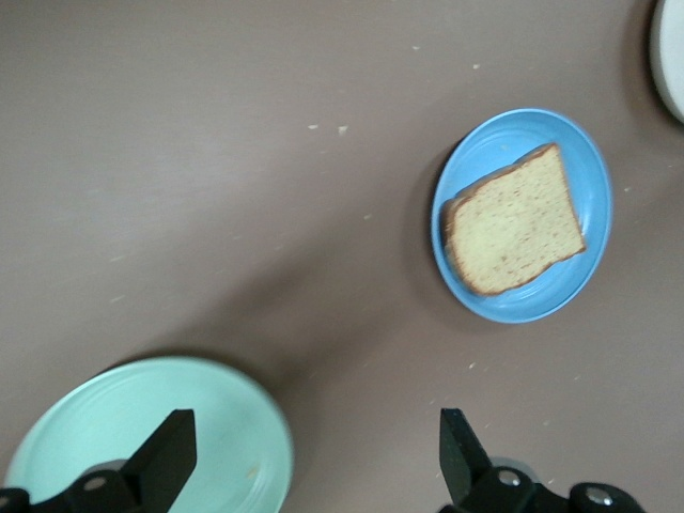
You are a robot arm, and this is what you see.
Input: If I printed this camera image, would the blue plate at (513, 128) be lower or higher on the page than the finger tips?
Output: In the camera image, the blue plate at (513, 128) appears higher than the finger tips.
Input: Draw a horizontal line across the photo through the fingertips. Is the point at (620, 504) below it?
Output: Yes.
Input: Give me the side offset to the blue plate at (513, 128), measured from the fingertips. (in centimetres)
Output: It comes to 16.8 centimeters to the right.
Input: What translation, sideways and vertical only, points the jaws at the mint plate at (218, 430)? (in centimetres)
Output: The offset is 9.6 centimeters to the left and 9.5 centimeters down.
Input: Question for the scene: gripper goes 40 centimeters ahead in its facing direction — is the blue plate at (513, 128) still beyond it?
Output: No
